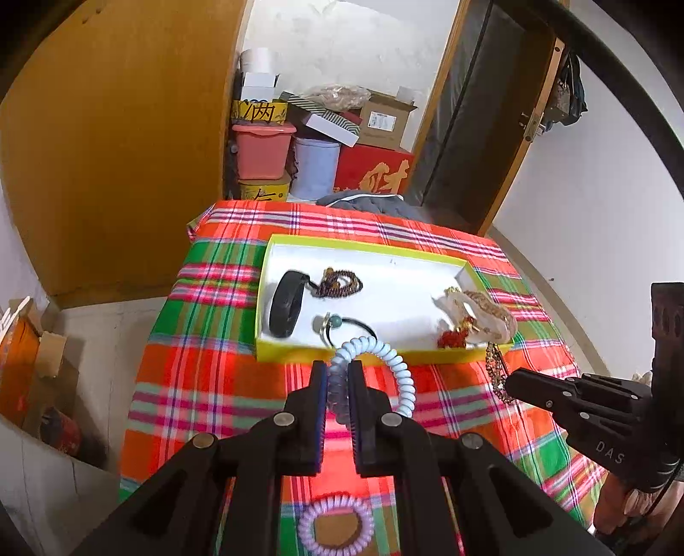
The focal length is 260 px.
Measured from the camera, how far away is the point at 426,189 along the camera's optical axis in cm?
178.9

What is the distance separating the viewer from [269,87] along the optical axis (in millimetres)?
645

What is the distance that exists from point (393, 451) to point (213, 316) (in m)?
0.218

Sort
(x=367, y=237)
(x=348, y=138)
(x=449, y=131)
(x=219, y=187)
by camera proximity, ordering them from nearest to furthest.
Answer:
1. (x=367, y=237)
2. (x=219, y=187)
3. (x=348, y=138)
4. (x=449, y=131)

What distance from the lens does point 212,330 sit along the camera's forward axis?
0.223 metres

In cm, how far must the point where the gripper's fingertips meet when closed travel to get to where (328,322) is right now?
11.4

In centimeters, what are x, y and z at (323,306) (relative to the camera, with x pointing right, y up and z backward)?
(-1.6, -0.8, -27.3)

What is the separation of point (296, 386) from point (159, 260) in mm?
748

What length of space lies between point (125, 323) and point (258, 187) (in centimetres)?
68.3

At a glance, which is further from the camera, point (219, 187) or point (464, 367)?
point (219, 187)

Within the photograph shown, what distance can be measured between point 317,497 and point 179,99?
0.730 metres

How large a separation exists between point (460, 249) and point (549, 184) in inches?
64.75

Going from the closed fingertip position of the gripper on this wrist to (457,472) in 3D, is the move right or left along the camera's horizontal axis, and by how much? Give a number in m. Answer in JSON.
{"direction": "right", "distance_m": 0.034}

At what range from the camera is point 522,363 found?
0.279 m

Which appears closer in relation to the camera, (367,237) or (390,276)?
(390,276)

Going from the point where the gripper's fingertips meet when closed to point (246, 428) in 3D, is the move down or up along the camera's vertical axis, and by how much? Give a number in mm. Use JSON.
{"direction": "down", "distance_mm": 63}

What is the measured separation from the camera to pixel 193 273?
0.267 m

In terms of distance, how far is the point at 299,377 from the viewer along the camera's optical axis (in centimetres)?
21.3

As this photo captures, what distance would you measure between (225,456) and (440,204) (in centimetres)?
219.4

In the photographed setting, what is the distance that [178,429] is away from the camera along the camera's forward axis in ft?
0.507

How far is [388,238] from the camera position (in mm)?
405

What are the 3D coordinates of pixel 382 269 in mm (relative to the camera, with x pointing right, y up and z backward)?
(56, 38, -339)

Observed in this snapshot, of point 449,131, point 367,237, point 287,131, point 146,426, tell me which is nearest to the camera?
point 146,426

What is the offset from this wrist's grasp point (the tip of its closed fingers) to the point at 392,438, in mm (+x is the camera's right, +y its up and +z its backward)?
(17, -8, 59)

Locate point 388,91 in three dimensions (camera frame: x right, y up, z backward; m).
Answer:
(0.237, 0.989, -0.954)

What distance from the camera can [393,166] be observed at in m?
1.124
